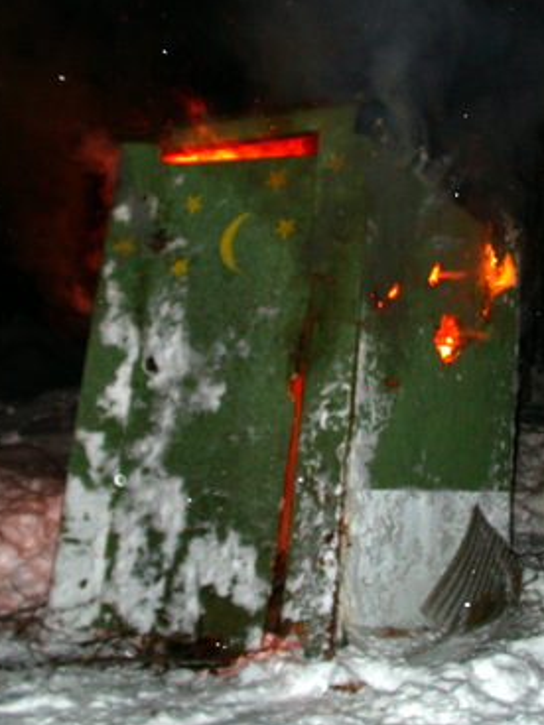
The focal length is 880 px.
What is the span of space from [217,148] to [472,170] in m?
1.71

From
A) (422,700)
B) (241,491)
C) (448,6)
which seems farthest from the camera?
(448,6)

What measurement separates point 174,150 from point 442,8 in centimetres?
229

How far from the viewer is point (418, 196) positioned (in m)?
4.72

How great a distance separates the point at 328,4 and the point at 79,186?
11.2 meters

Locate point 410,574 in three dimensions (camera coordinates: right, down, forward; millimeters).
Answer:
(738, 1116, 4693)

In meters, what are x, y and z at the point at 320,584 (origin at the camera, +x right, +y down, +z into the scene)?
(0.23, 1.03, 4.17)

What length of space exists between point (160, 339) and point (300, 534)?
50.2 inches

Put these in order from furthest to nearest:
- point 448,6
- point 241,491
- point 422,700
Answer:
point 448,6
point 241,491
point 422,700

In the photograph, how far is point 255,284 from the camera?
4524mm

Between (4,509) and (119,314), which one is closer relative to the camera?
(119,314)

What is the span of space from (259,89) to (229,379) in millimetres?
1944

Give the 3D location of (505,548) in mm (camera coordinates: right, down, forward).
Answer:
(1436, 1140, 5394)

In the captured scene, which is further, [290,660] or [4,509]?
[4,509]

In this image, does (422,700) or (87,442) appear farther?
(87,442)

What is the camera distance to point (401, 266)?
15.2ft

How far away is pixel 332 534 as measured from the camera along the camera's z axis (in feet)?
13.7

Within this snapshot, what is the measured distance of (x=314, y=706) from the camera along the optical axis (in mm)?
3756

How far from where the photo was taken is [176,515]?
452 centimetres

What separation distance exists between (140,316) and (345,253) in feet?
3.90

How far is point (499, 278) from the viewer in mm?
5560

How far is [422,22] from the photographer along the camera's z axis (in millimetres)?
5532

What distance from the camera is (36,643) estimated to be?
14.7 ft
